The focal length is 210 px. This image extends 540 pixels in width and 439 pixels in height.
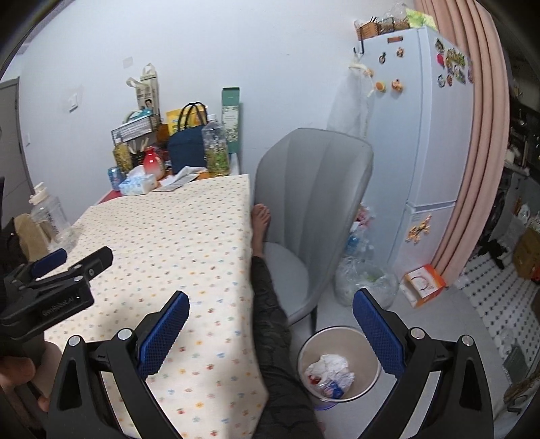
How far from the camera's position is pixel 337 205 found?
521 millimetres

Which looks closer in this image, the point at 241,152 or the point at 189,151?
the point at 189,151

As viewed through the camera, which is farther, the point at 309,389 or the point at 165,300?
the point at 309,389

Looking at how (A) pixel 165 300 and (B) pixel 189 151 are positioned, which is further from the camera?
(B) pixel 189 151

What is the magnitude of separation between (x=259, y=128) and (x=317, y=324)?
1106mm

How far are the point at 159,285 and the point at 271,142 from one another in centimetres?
101.2

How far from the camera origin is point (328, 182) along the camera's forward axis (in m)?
0.603

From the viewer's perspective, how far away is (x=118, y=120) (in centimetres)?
84.0

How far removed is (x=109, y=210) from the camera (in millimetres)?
596

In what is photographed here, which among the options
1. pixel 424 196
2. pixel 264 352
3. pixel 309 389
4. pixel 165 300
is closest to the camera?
pixel 165 300

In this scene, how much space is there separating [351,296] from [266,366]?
0.832m

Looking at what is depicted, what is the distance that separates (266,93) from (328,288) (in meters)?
1.175

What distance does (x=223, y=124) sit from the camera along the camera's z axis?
94.4cm

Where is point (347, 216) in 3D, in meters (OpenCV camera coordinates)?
(0.186, -0.035, 0.471)

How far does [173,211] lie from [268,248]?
1.400ft

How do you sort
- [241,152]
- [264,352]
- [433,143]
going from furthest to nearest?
[241,152], [433,143], [264,352]

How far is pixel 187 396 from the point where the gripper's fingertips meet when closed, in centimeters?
19.0

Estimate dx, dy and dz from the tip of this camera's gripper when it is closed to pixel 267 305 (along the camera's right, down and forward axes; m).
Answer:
(-0.007, 0.152, 0.374)

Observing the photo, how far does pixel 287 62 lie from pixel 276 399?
4.320ft

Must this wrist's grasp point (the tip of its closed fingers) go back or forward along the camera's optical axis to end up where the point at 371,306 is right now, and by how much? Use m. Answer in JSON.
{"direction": "back", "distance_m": 0.041}

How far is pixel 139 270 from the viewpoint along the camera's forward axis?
35.1 centimetres

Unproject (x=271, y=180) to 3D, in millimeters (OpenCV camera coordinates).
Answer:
(8, -198, 783)

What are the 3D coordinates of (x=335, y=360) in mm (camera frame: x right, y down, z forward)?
(243, 476, 631)

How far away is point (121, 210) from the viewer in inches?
22.78

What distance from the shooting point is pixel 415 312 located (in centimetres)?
94.8

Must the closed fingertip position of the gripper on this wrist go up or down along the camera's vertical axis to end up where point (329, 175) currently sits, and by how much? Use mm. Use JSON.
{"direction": "up", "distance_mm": 206}

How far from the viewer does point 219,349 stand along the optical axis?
231 mm
